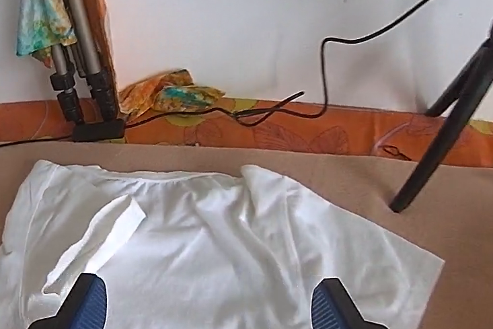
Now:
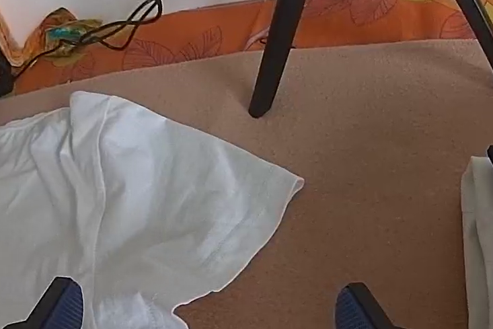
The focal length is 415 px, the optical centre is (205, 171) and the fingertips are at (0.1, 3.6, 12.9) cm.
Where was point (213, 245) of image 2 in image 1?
[399, 304]
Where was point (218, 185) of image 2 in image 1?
[391, 262]
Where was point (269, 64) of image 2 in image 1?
[419, 177]
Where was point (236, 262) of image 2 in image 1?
[414, 315]
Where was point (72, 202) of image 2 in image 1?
[269, 265]
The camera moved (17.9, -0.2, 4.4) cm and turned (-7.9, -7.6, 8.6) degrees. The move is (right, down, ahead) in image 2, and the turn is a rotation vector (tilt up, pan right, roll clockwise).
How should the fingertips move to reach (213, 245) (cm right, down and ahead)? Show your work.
In image 1: (399, 304)
Lens distortion: too large to triangulate
Estimated depth ~ 20.6 cm
Right of the camera = (x - centre x) * depth / focal length = (213 - 205) * 20.6 / 415 = 0.4 cm
Down from the camera = (y - centre y) * depth / focal length = (245 - 171) * 20.6 / 415 = 3.7 cm
From the fingertips = (right, down, depth) - fingertips = (0.4, 3.7, 20.6) - (0.1, 3.6, 12.9) = (0.3, 0.1, 7.7) cm
Between the fingers? no
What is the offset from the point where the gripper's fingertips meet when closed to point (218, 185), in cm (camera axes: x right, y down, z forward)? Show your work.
In image 1: (391, 262)
Lens distortion: too large to triangulate
Estimated depth ~ 23.4 cm
Right of the camera = (x - centre x) * depth / focal length = (218 - 205) * 23.4 / 415 = 0.7 cm
Down from the camera = (y - centre y) * depth / focal length = (185 - 171) * 23.4 / 415 = 0.8 cm
From the fingertips = (right, down, depth) - fingertips = (0.7, 0.8, 23.4) - (0.1, 3.6, 12.9) = (0.6, -2.8, 10.5) cm
Between the fingers? no
